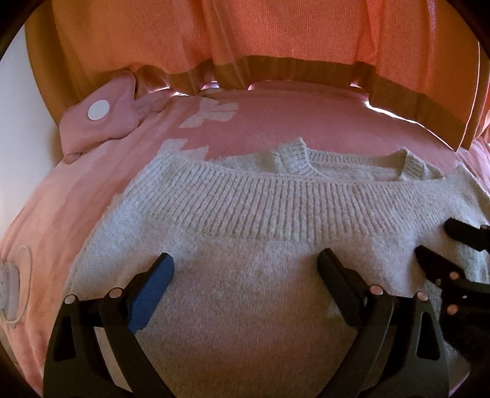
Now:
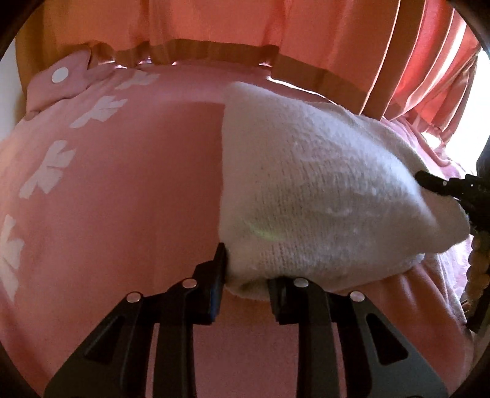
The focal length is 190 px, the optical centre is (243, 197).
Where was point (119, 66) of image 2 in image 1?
[177, 93]
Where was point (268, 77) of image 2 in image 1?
[366, 104]
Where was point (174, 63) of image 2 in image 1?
[249, 87]
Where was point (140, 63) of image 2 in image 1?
[204, 88]
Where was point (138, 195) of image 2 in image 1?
hidden
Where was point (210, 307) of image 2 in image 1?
on the gripper
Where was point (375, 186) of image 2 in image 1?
out of view
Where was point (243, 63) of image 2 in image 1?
[334, 86]
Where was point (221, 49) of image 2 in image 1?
[308, 68]
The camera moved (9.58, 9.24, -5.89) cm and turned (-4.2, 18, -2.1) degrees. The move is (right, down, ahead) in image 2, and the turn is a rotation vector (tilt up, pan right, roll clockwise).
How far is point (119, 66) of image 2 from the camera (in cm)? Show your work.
Match in image 1: (177, 93)
Lens distortion: too large to triangulate
Estimated depth ~ 33.3 cm
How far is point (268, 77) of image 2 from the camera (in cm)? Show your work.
Match in image 1: (366, 104)
Lens distortion: too large to triangulate
Estimated depth ~ 40.4 cm
